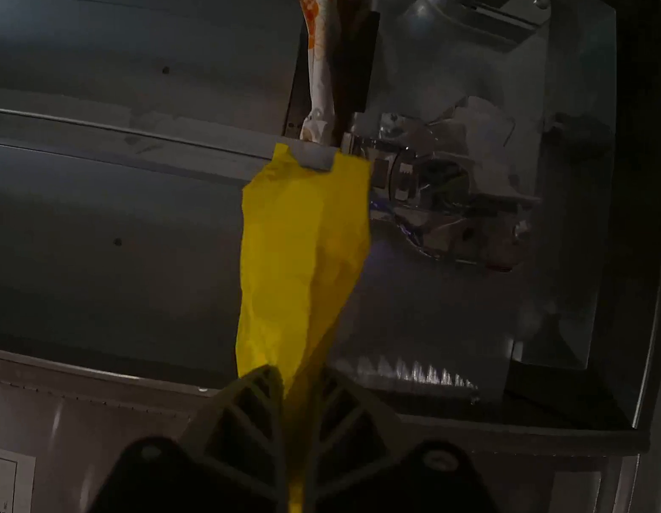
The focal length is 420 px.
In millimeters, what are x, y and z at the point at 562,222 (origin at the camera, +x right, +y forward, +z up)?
(126, 222, 19)

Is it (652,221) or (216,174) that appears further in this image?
(652,221)

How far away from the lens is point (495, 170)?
0.631ft

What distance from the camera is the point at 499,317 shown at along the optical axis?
0.692ft

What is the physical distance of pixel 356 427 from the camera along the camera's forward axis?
0.312 feet

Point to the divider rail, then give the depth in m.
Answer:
[107,127], 0.183 m

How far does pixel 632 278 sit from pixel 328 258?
7.68 inches

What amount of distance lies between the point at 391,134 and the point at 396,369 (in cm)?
11.0

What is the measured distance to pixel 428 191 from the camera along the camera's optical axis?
0.618ft

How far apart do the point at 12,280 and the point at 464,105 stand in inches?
11.50

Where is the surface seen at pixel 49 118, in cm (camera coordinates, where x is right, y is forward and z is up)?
(-13.3, 17.7, 6.7)

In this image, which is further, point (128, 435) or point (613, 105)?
point (613, 105)

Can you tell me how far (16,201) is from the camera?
245 mm

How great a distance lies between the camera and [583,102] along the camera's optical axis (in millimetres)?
224

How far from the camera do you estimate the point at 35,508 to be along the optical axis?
15.8 centimetres

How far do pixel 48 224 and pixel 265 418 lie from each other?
23.5 centimetres

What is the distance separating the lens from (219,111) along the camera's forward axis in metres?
0.273

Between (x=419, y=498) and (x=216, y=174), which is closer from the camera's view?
(x=419, y=498)
